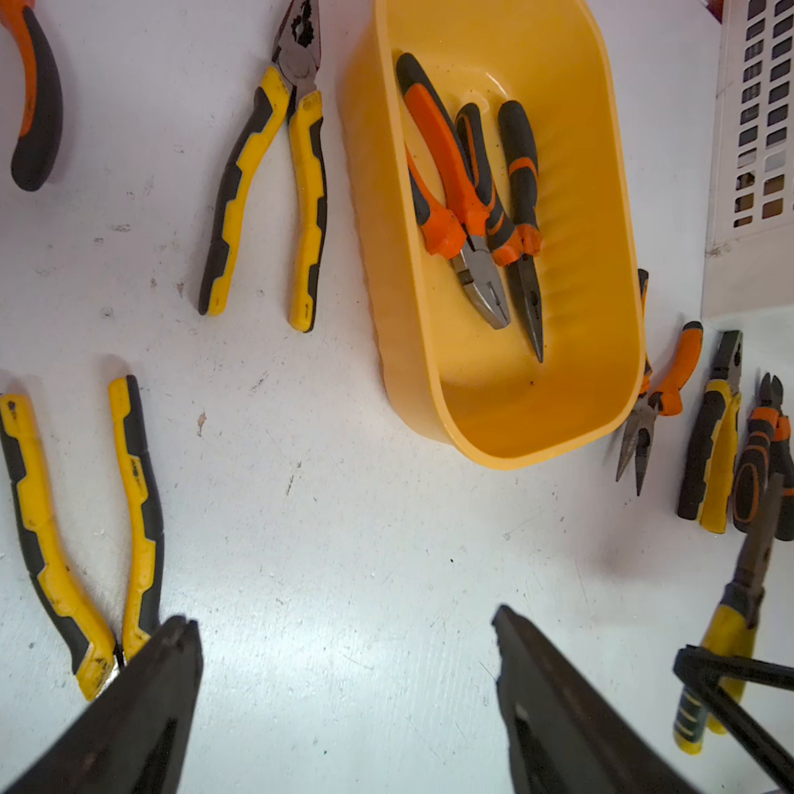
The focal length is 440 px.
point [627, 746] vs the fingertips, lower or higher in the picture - lower
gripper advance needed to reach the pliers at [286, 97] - 0.20 meters
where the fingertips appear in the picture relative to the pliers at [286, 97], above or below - below
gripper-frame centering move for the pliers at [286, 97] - left: 0.03 meters, then up: 0.11 meters
